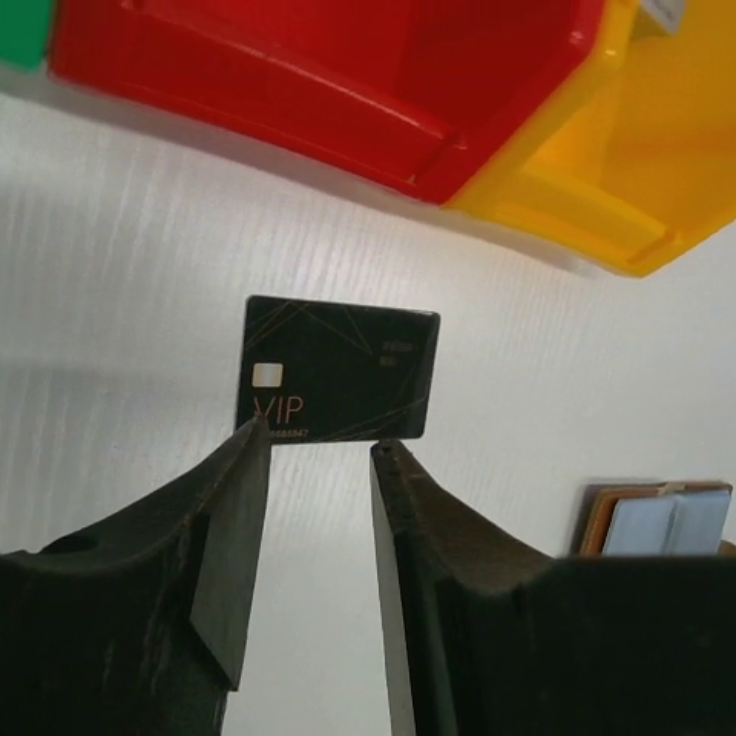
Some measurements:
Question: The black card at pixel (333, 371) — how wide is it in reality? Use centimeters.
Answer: 5.2

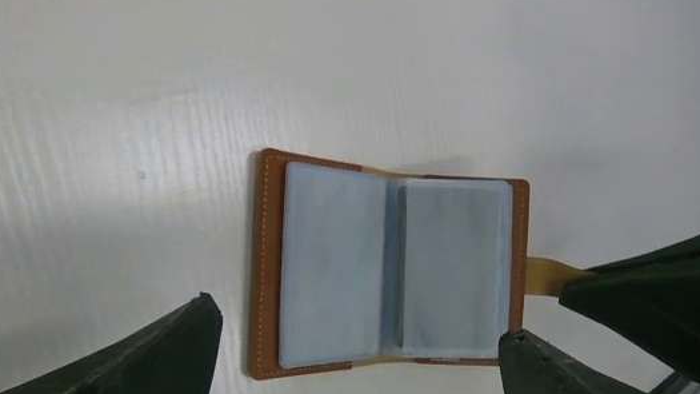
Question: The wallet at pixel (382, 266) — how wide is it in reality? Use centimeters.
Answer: 9.9

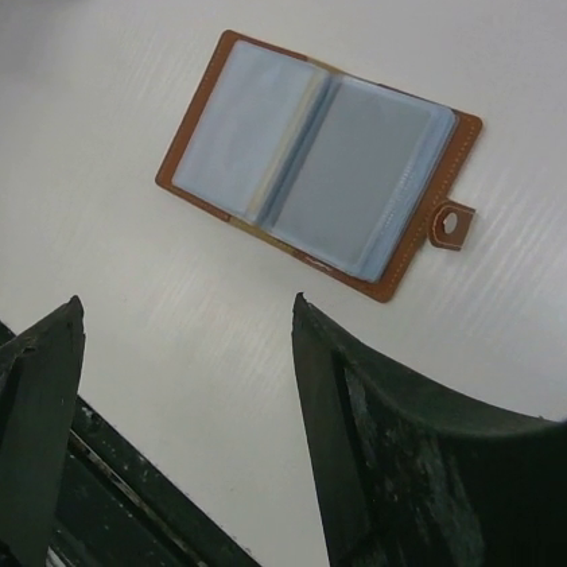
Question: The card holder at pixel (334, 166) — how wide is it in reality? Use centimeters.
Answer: 10.0

